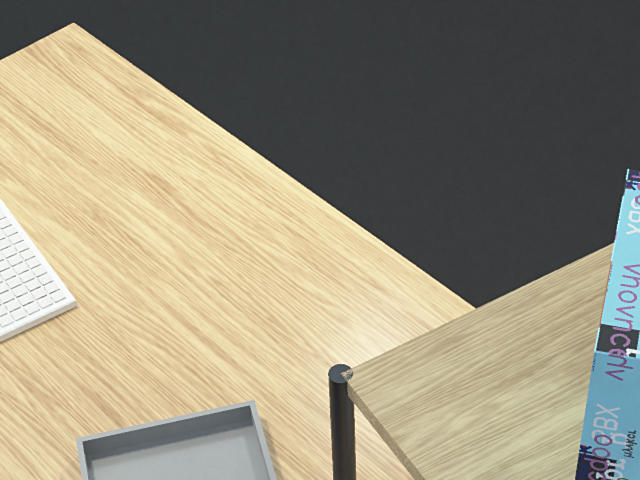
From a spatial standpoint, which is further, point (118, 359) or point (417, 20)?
point (417, 20)

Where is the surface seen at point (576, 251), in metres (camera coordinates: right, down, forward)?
(0.562, 0.025, 3.115)

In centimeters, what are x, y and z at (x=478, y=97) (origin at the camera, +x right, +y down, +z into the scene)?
(39.2, -35.2, 351.0)

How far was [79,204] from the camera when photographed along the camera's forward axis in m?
2.028

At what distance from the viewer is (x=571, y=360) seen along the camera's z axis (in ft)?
3.643

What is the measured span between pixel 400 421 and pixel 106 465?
70.7 cm

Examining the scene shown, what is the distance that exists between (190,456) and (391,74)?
2.035 meters

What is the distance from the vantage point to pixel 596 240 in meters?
3.137

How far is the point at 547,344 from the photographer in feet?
3.684

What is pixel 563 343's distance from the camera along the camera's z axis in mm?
1123

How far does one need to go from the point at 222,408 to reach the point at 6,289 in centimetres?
37.2

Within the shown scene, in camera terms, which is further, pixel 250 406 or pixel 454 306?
pixel 454 306

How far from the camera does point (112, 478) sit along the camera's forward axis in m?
1.678

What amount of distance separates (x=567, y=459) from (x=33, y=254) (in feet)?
3.505

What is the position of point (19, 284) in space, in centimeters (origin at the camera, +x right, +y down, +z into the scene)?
(-40.1, 5.9, 189.5)

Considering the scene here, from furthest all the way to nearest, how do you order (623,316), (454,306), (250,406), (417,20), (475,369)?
(417,20) > (454,306) > (250,406) > (475,369) > (623,316)

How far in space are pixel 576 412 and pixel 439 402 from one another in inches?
4.07

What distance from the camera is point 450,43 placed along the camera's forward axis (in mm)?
3672

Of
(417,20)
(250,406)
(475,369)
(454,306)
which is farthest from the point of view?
(417,20)

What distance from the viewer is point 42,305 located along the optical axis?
6.118 ft

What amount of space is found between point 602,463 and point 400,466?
0.799 meters

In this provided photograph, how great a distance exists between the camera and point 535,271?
10.091ft
